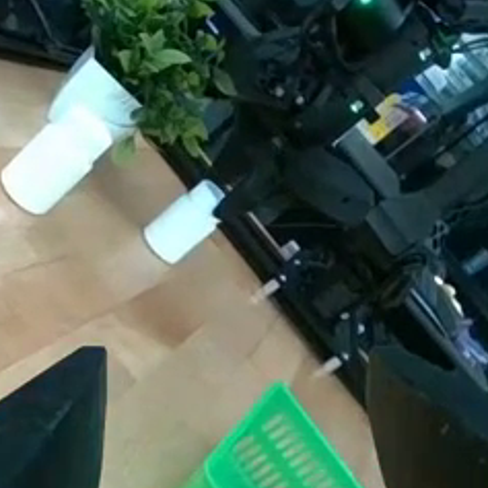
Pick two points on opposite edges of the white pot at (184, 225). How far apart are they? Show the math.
Physical size ~ 7.6 cm
Edge pixels: (155, 250), (222, 192)
Size in the image = sqrt((222 - 155)**2 + (250 - 192)**2) = 89 px
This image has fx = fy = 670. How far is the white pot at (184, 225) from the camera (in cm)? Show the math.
Distance from the camera = focal length * physical size / size in the image = 670 * 7.6 / 89 = 57.2 cm
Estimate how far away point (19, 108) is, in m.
0.558
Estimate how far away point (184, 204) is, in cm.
57.3
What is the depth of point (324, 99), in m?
0.486
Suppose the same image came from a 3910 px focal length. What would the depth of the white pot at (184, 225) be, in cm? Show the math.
Distance from the camera = focal length * physical size / size in the image = 3910 * 7.6 / 89 = 333.9 cm
